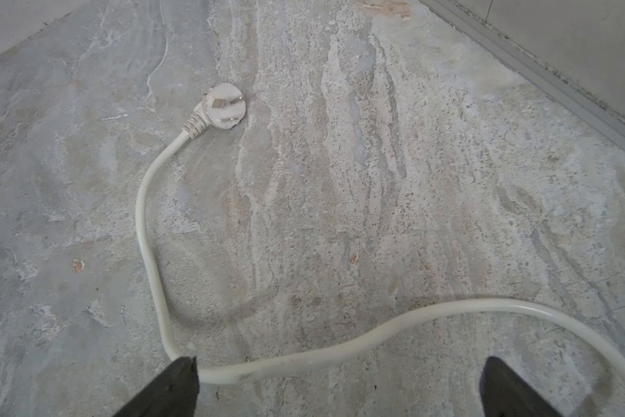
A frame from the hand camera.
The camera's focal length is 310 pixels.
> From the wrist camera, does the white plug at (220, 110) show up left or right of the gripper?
Left
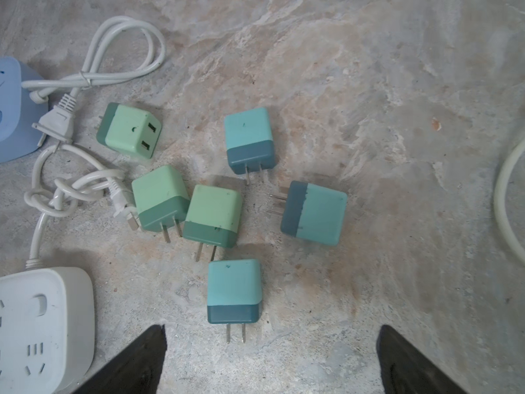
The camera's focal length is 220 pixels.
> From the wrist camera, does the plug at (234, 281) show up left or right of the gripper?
Left
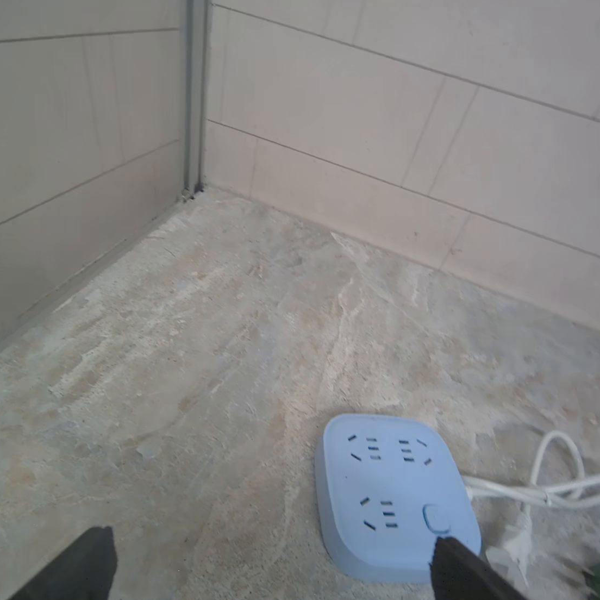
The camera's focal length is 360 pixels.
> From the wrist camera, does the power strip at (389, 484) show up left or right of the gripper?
Right
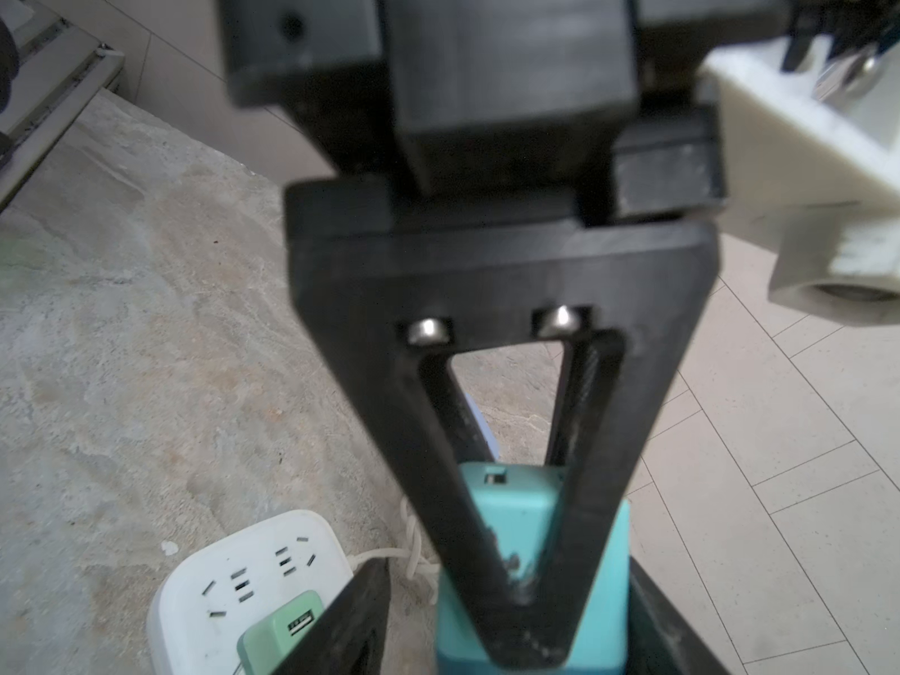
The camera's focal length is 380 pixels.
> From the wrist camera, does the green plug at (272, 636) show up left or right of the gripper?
Left
